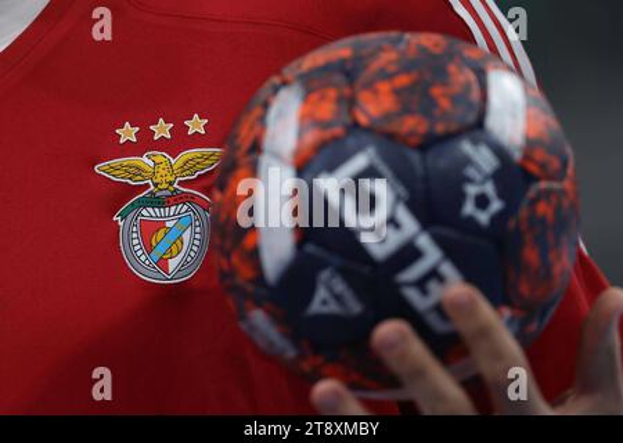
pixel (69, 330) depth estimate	34.4 inches
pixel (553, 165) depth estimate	27.8 inches
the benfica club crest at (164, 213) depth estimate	34.5 inches
